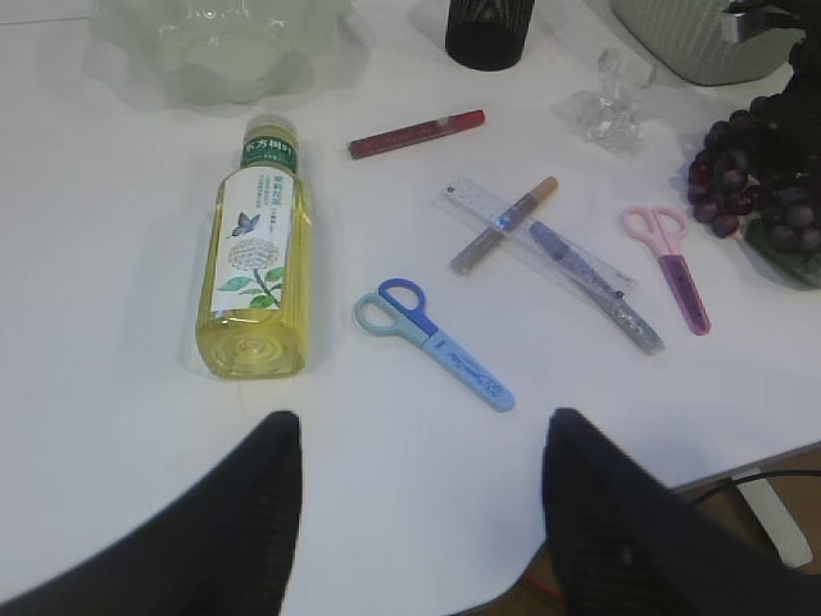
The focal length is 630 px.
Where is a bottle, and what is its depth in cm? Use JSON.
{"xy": [254, 300], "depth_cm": 35.0}
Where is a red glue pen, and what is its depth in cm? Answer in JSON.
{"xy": [443, 127], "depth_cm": 55.3}
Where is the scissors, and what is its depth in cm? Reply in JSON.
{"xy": [412, 324], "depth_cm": 42.1}
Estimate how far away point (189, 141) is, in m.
0.52
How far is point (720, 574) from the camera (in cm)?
6.9
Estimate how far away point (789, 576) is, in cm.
6.8
